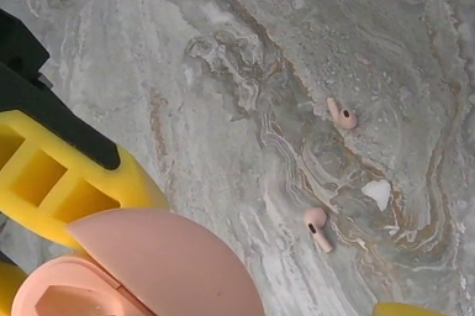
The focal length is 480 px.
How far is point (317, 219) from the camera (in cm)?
34.0
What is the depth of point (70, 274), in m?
0.089
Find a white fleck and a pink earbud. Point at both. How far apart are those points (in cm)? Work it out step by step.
White fleck: at (378, 189), depth ≈ 33.6 cm
Pink earbud: at (315, 219), depth ≈ 34.0 cm
Offset across the image ≈ 4.8 cm
Depth offset = 34.0 − 33.6 = 0.4 cm
Total distance = √(offset across the image² + depth offset²) = √(4.8² + 0.4²) = 4.8 cm
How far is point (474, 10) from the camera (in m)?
0.348
